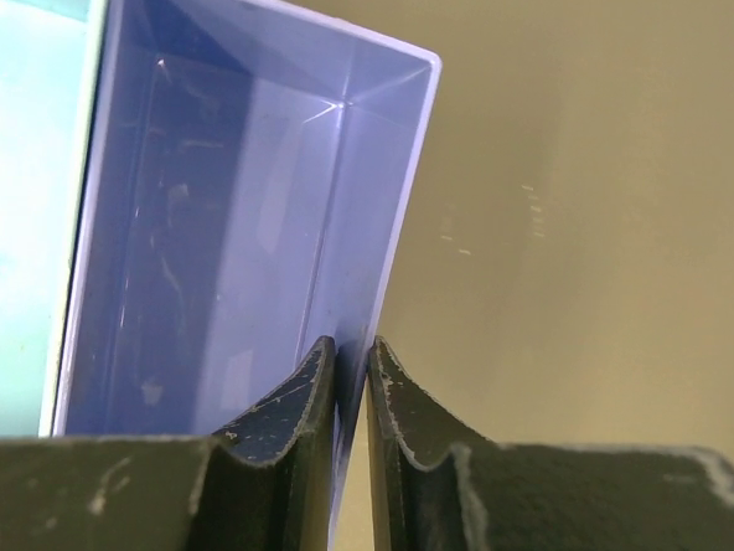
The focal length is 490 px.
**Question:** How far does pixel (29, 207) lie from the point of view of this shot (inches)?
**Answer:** 6.6

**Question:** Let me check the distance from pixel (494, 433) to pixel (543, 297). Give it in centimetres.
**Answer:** 8.1

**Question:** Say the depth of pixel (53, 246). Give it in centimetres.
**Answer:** 17.0

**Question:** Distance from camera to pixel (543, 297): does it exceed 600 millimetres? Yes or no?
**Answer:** No

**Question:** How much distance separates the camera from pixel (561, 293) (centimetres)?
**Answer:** 26.8

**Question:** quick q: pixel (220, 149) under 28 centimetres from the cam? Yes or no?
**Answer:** Yes

